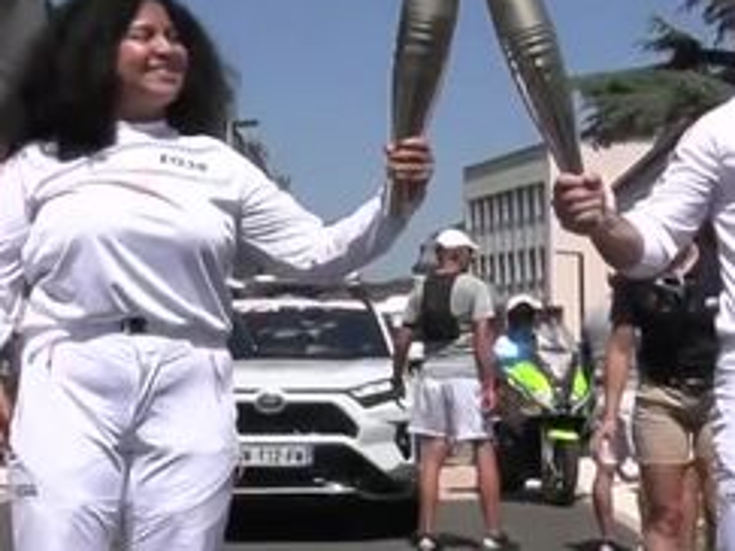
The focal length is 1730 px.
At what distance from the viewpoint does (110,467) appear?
12.3 ft

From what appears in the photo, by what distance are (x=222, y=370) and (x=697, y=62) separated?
29.7 meters

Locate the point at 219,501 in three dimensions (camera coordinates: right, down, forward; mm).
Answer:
(-323, 493, 3851)

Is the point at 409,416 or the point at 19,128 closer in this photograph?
the point at 19,128

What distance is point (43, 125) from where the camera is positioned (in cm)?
407

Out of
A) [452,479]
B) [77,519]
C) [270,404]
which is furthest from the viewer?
[452,479]

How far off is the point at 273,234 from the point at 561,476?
11349 mm

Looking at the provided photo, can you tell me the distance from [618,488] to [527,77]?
12.5 meters

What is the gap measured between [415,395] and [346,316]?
1753mm

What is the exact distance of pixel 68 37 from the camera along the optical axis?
13.4 ft

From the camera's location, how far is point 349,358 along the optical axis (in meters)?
11.9

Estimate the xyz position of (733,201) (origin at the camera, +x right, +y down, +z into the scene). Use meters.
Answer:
(0.90, -0.18, 4.21)

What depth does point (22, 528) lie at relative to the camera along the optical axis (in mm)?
3760

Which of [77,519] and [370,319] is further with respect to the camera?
[370,319]

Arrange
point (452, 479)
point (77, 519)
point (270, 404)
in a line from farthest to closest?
point (452, 479), point (270, 404), point (77, 519)

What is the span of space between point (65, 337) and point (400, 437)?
7.60m

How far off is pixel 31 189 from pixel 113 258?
33 cm

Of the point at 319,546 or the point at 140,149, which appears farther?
the point at 319,546

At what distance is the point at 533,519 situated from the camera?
13.5 metres

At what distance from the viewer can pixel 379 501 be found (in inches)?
478

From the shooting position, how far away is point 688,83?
3118 cm

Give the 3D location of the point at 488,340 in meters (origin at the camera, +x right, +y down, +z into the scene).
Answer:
(0.75, 0.40, 10.70)

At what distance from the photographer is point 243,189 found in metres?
4.08
